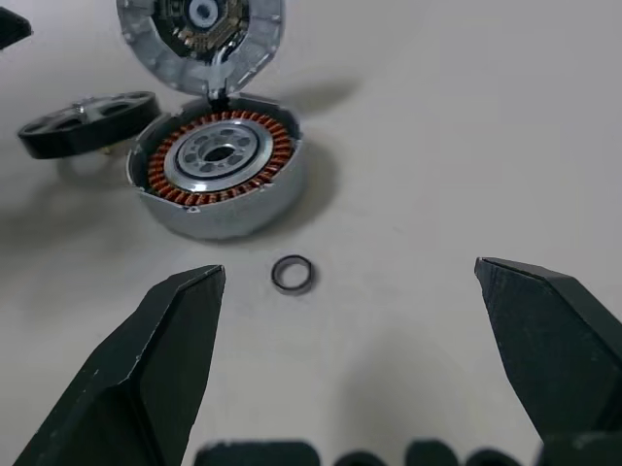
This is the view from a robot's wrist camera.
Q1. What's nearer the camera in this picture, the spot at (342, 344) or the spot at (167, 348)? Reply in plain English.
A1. That would be the spot at (167, 348).

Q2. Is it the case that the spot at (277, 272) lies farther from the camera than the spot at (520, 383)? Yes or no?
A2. Yes

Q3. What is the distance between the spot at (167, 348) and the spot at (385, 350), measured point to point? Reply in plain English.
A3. ~10.4 cm

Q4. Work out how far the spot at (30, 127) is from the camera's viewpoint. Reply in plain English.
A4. Close to 22.7 cm.

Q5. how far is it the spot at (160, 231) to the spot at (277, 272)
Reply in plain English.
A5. ~7.1 cm

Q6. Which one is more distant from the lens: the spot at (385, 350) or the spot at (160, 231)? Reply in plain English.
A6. I think the spot at (160, 231).

